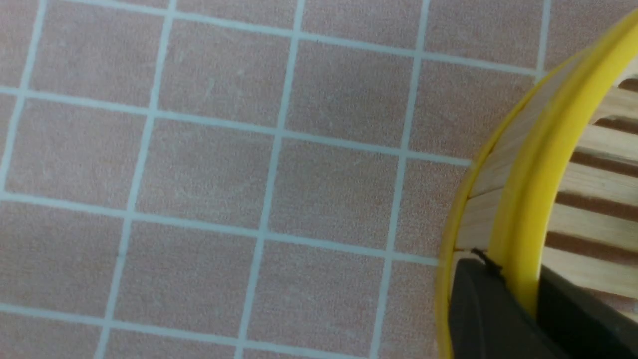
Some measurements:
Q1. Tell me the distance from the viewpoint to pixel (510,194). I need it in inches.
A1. 4.4 inches

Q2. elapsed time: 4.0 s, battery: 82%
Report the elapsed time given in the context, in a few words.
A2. 4.0 s

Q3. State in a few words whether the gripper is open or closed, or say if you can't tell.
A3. appears closed on the rim

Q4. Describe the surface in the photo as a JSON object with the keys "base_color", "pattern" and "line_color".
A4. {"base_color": "greyish pink", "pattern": "grid", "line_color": "light blue"}

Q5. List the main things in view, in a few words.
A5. yellow-rimmed object with slats, dark gripper, gridded surface

